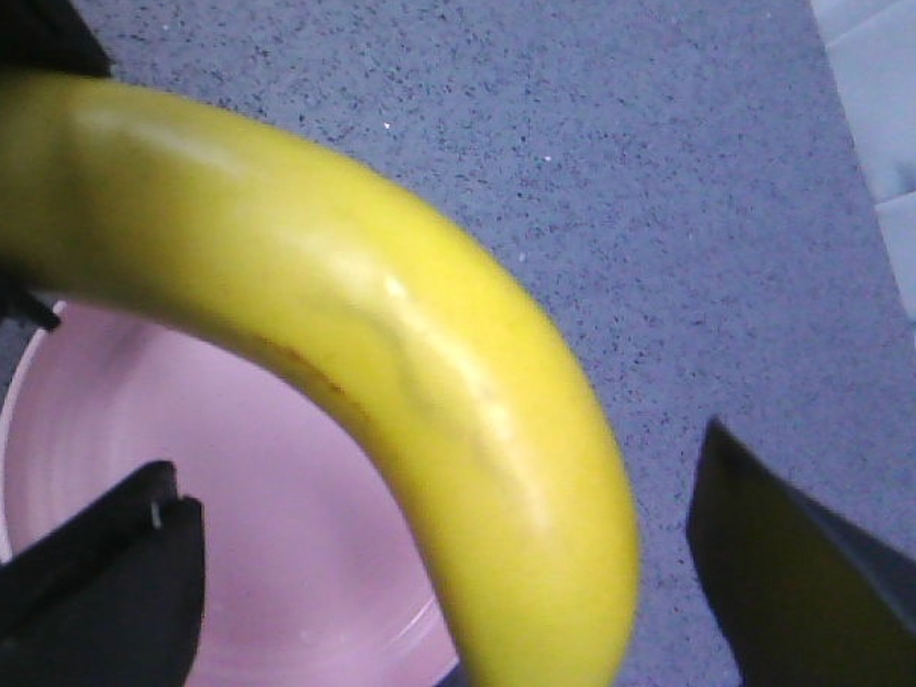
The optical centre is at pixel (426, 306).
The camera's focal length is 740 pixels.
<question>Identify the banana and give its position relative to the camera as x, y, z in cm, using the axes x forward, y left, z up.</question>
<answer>(11.2, 3.7, 1.4)</answer>
